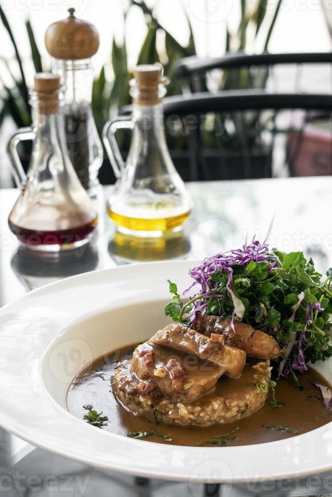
In this image, the depth of the spot at pixel <329, 356> is roughly 0.77 m.
Between the spot at pixel <224, 317> and the pepper grinder, the one that lies farther from the camera is the pepper grinder.
The actual distance between the pepper grinder near <78, 93> and the grain risotto cake near <201, 408> is close to 0.41 m.
A straight line from the dark red vinegar near <52, 235> to the spot at pixel <66, 185> would be 0.05 m long.
The depth at the glass oil bottle near <146, 163> is 0.94 m.
